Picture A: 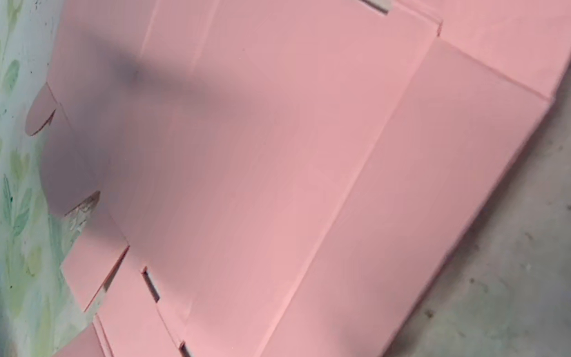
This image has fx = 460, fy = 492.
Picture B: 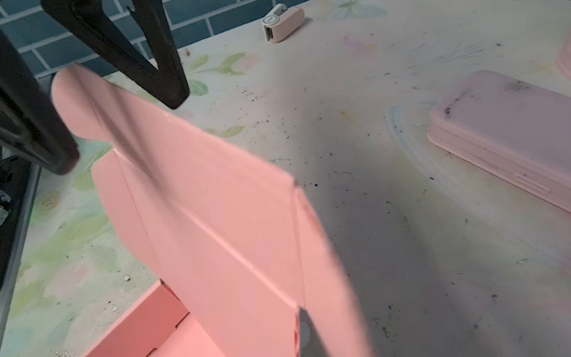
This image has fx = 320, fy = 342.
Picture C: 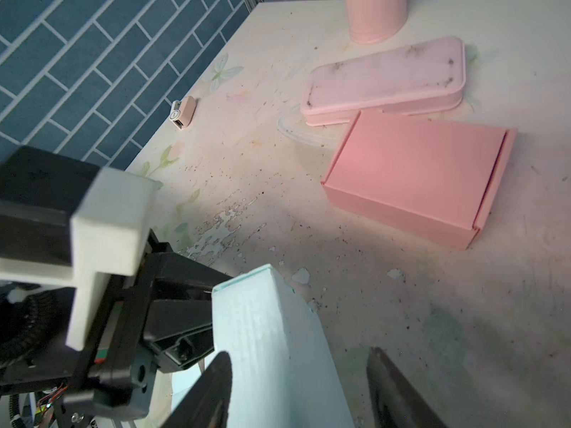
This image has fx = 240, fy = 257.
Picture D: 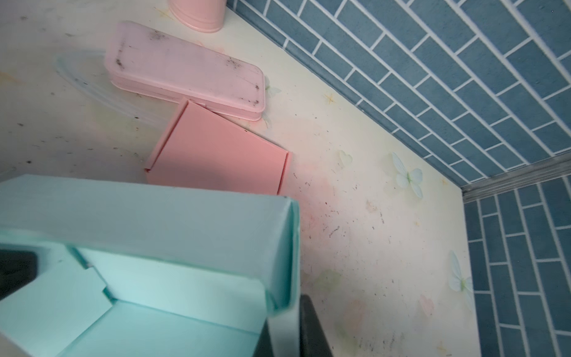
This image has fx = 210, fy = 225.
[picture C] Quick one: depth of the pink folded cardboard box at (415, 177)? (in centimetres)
Its depth is about 23.0 cm.
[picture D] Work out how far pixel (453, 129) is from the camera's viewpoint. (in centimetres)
Its depth is about 50.6 cm.
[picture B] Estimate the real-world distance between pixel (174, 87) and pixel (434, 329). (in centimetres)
~21.6 cm
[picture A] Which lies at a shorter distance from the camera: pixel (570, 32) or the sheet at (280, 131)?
Looks like pixel (570, 32).
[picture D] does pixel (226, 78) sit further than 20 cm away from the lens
yes
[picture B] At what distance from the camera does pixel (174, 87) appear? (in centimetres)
About 15.7 cm.
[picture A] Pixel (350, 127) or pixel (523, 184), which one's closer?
It's pixel (523, 184).
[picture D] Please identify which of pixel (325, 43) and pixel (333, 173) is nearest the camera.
That would be pixel (333, 173).
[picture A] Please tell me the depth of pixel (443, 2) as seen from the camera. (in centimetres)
11.9 cm from the camera.
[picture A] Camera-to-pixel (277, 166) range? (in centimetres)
I'd estimate 15.8 cm.
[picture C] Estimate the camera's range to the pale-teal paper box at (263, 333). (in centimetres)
I'd estimate 12.3 cm.
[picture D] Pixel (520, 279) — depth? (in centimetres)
It's about 44.0 cm away.
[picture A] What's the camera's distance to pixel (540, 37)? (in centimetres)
Pixel (540, 37) sits about 9.6 cm away.
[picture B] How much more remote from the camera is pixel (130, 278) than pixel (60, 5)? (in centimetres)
That's about 13.1 cm.
